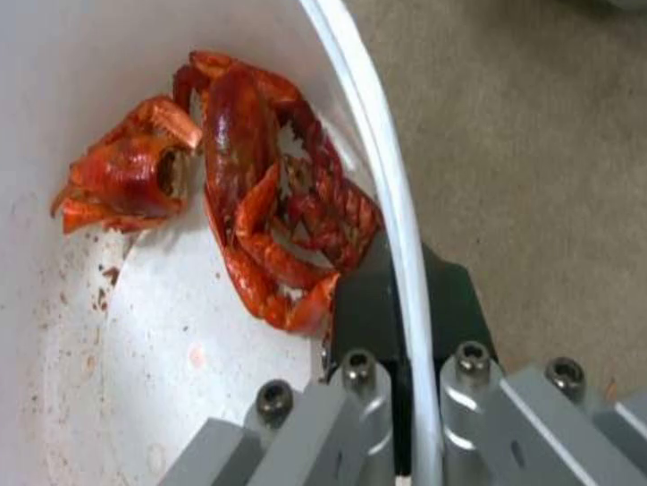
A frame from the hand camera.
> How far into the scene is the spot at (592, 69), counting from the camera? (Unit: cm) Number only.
59.0
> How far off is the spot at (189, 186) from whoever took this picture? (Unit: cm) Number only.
19.4
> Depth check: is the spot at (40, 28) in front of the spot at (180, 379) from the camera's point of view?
yes
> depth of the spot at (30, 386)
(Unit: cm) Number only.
20.8
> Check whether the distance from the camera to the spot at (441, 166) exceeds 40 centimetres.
yes
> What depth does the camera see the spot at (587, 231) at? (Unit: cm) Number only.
59.2
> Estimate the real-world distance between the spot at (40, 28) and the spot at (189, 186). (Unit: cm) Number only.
6.8
